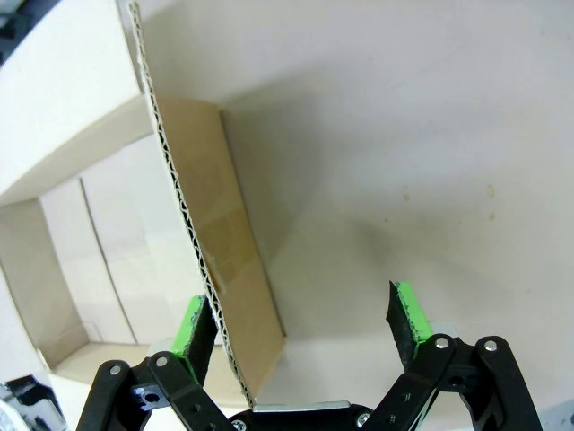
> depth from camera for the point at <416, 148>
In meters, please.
0.259 meters
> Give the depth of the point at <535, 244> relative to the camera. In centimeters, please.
24.2 centimeters
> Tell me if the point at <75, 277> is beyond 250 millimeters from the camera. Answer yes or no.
yes
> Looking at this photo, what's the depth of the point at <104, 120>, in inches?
8.8 inches
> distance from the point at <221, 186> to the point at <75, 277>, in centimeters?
31.9 centimeters
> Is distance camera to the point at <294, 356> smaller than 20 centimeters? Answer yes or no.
no
